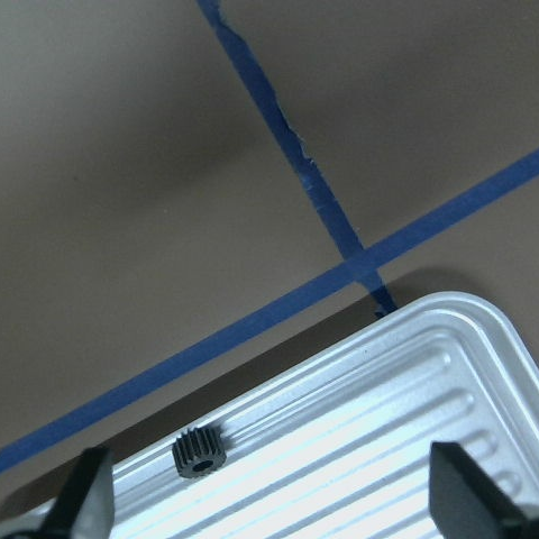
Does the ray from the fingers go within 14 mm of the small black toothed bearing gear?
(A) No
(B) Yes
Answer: (A) No
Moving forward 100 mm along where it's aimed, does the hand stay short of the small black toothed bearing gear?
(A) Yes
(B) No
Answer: (B) No
